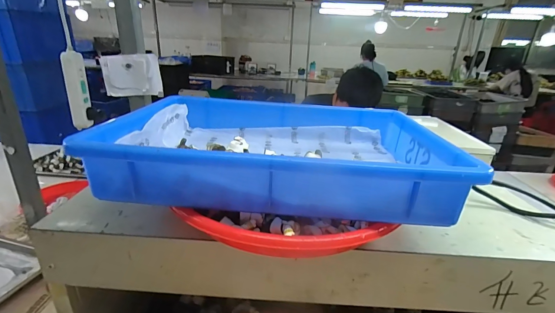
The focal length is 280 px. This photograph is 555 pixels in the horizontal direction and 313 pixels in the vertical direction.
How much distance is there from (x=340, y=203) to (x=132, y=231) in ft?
0.691

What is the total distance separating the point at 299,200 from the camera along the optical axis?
0.254 m

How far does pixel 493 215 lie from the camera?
34.6cm

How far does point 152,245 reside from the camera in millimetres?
289

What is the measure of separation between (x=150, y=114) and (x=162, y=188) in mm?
150

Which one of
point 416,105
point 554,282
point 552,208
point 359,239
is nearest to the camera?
point 359,239

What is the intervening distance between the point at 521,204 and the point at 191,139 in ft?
1.580

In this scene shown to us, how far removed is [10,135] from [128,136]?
0.454m

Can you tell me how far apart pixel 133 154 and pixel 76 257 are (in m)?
0.149

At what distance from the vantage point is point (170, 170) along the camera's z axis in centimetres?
24.7

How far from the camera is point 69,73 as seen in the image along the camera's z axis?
2.151ft

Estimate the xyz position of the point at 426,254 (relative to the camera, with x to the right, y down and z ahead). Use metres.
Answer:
(0.148, 0.097, 0.281)

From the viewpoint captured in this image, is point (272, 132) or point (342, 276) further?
point (272, 132)

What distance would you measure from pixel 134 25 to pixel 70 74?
0.295 meters

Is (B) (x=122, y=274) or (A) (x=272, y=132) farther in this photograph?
(A) (x=272, y=132)

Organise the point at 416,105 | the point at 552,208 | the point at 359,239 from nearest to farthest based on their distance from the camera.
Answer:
the point at 359,239 < the point at 552,208 < the point at 416,105

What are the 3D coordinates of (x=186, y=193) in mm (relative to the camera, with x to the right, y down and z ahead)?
(-84, 34, 259)

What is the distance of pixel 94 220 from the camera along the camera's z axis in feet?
0.981

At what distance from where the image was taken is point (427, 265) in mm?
285

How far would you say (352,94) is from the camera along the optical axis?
113.3 cm

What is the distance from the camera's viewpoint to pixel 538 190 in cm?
107.4

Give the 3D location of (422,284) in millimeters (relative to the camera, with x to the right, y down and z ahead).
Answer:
(150, 132, 292)

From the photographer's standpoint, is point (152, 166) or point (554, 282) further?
point (554, 282)
